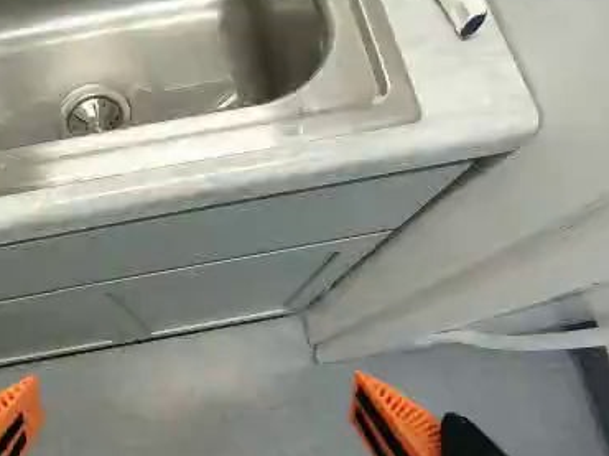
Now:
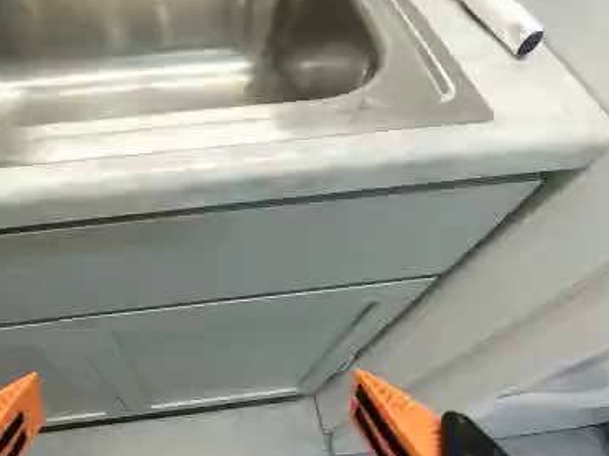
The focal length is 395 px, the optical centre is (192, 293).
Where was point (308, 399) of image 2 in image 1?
[295, 316]
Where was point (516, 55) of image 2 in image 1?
[459, 34]
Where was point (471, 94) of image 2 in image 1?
[406, 91]
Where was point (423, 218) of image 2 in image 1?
[366, 197]
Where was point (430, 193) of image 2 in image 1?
[367, 182]
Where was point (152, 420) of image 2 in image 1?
[159, 341]
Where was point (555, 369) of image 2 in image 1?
[477, 317]
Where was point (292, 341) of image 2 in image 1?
[269, 282]
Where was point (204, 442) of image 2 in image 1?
[203, 357]
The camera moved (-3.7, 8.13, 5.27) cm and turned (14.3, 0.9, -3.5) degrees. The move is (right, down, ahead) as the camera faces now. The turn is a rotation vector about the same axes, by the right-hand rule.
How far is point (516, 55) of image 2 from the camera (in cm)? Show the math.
In image 1: (459, 34)
Lens distortion: small
Corrected for the turn = (459, 34) rotated by (-14.3, -0.9, 3.5) degrees = (432, 173)
Parallax in y = 173 - 55 = 118 px
Pixels from centre = 173 - 293 = -120 px
Depth = (focal length * move down - pixels from centre * move ahead) / parallax = (395 * 8.13 - (-120) * 5.27) / 118 = (3211.35 - (-632.4)) / 118 = 3843.75 / 118 = 32.6 cm
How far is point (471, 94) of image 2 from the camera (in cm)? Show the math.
In image 1: (406, 91)
Lens distortion: small
Corrected for the turn = (406, 91) rotated by (-14.3, -0.9, 3.5) degrees = (389, 216)
Parallax in y = 216 - 94 = 122 px
Pixels from centre = 216 - 293 = -77 px
Depth = (focal length * move down - pixels from centre * move ahead) / parallax = (395 * 8.13 - (-77) * 5.27) / 122 = (3211.35 - (-405.79)) / 122 = 3617.14 / 122 = 29.6 cm
